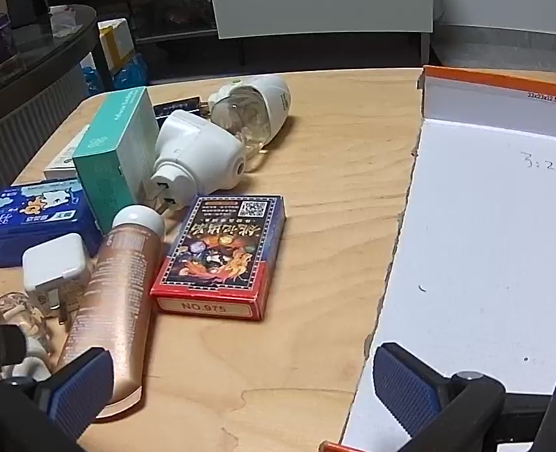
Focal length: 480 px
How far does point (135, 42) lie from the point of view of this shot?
144.1 cm.
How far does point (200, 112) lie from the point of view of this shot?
42.8 cm.
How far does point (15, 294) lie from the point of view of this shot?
25.3 cm.
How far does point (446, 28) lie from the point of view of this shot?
164.3 cm.
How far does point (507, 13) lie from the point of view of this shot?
155.2 cm.
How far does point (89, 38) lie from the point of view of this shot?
62.5 cm.
